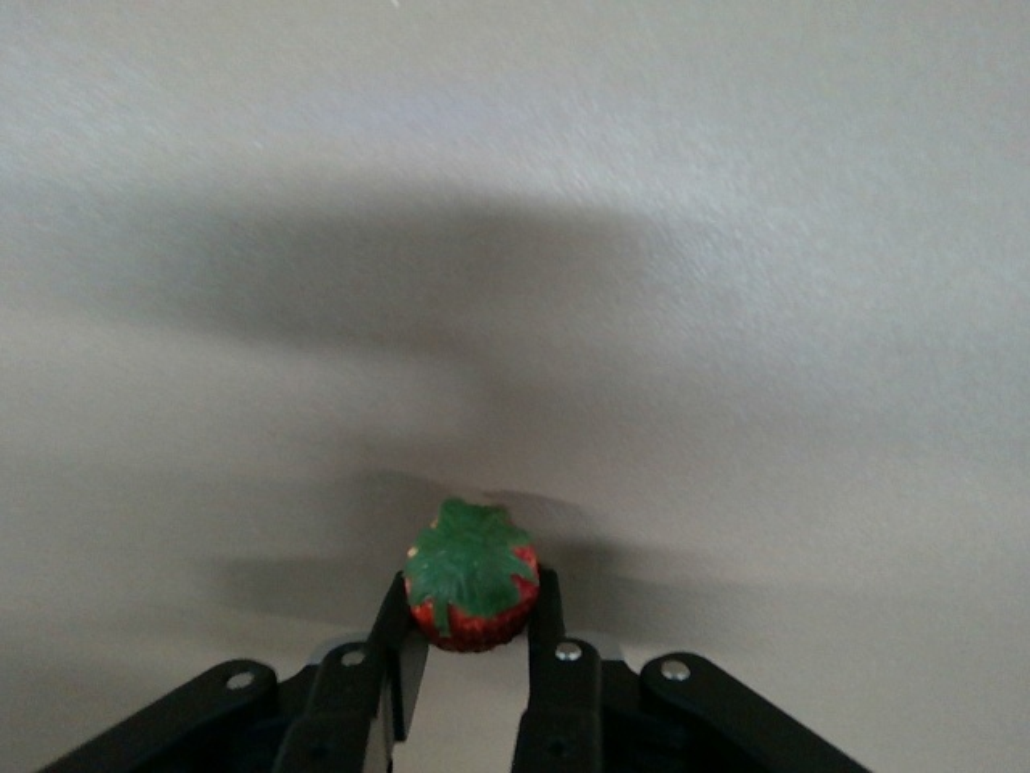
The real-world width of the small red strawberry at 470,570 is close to 2.9cm.
